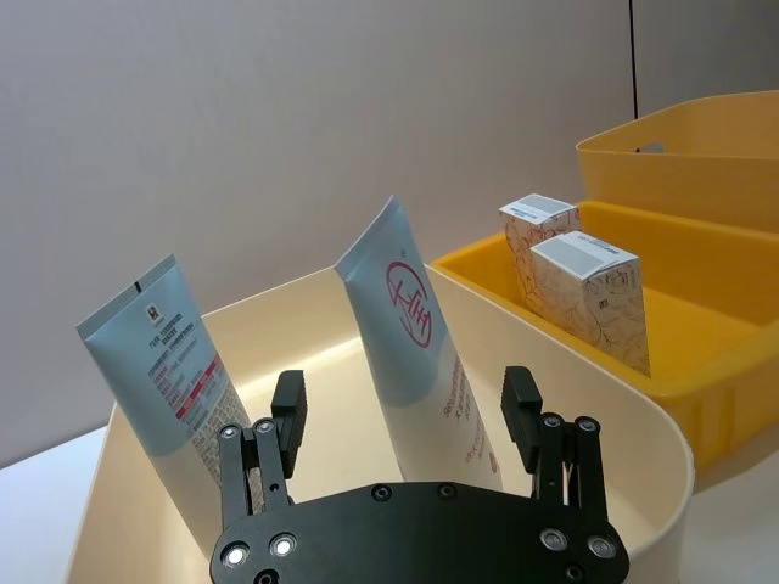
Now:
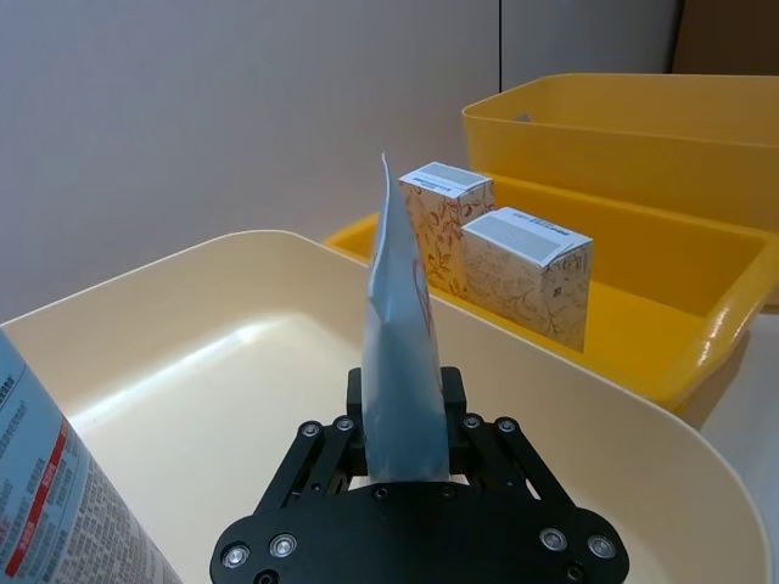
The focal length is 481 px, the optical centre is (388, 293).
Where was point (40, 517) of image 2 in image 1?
[196, 398]
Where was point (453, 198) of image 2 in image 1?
[537, 225]
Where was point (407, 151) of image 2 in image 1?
[531, 184]
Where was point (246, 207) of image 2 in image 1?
hidden
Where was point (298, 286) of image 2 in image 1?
hidden
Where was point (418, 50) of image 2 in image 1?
[540, 94]
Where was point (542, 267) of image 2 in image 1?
[581, 280]
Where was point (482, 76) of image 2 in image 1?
[614, 109]
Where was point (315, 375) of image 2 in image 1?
hidden
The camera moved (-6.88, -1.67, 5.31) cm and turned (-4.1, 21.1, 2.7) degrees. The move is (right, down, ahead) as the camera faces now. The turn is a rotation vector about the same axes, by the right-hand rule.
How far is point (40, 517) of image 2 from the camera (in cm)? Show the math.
Match in image 1: (196, 398)
Lens distortion: small
Without the rotation = (196, 398) rotated by (4.1, -21.1, -2.7) degrees = (-46, 400)
Shift in y = 400 - 517 = -117 px
Pixels from centre = 400 - 293 = 107 px
Depth = (focal length × move down - pixels from centre × move ahead) / shift = (481 × (-1.67) - 107 × 5.31) / (-117) = (-803.27 - 568.17) / (-117) = -1371.44 / (-117) = 11.7 cm
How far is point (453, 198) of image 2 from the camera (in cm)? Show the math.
Match in image 1: (537, 225)
Lens distortion: small
Without the rotation = (537, 225) rotated by (4.1, -21.1, -2.7) degrees = (352, 190)
Shift in x = 352 - 453 = -101 px
Pixels from centre = 352 - 388 = -36 px
Depth = (focal length × move right - pixels from centre × move ahead) / shift = (481 × (-6.88) - (-36) × 5.31) / (-101) = (-3309.28 - (-191.16)) / (-101) = -3118.12 / (-101) = 30.9 cm
